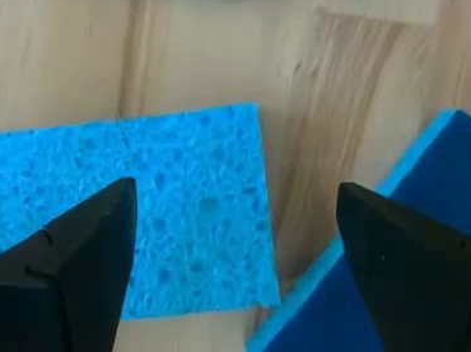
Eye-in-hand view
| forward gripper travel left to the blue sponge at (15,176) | 0.5 in |
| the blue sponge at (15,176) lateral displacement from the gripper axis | left: 2.6 in |
